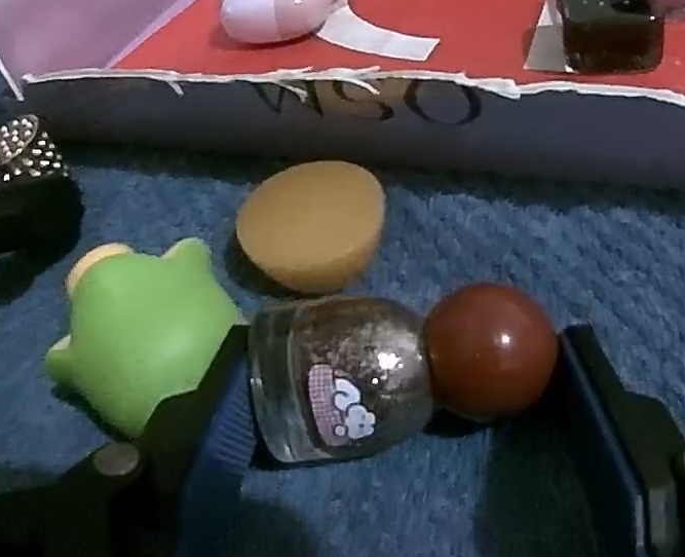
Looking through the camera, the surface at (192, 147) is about 20.0 centimetres away.
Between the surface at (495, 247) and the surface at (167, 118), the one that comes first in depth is the surface at (495, 247).
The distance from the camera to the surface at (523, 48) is 20.8 centimetres.
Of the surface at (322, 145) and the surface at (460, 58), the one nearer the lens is the surface at (322, 145).
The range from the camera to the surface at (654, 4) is 17.0 centimetres.
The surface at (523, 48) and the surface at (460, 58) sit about 2.4 centimetres from each other.
